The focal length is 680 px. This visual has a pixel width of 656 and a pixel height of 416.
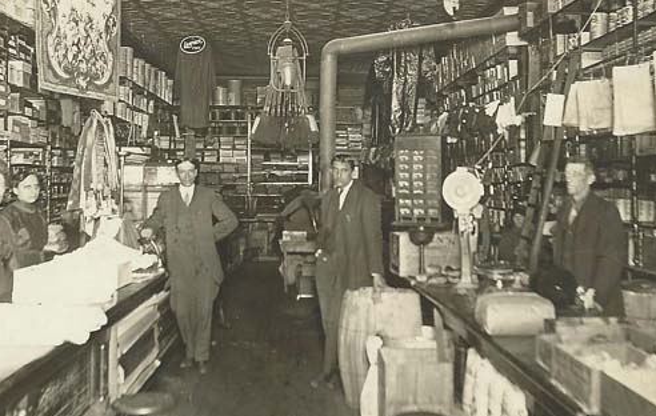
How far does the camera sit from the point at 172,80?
10.6 meters

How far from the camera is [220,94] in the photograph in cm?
1169

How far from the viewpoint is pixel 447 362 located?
9.86 feet

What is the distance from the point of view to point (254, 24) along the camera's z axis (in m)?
7.88

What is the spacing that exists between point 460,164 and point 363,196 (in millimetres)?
3283

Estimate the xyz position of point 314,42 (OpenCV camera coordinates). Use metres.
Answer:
(-0.18, -2.16, 8.87)

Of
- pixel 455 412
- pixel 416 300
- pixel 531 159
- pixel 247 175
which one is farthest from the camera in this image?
pixel 247 175

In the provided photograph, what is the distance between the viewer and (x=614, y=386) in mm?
1686

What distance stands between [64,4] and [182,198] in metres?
1.65

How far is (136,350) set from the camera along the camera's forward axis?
4110mm

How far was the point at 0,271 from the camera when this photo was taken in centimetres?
385

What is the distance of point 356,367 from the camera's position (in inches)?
157

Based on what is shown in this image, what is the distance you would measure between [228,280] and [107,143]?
483 cm

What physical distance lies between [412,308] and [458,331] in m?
0.48

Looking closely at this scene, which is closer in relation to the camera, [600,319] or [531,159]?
[600,319]

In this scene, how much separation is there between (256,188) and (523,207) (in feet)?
20.7

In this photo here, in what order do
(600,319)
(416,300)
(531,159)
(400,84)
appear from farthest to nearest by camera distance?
(400,84) > (531,159) > (416,300) > (600,319)

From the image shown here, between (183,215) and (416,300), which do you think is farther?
(183,215)

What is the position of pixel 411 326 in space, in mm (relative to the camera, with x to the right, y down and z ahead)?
(457, 648, 3766)

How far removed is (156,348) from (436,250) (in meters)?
2.11

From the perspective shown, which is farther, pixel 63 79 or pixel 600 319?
pixel 63 79

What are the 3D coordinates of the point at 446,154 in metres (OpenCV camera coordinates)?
(1.10, -0.51, 6.44)

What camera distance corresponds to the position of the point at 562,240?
13.2 ft
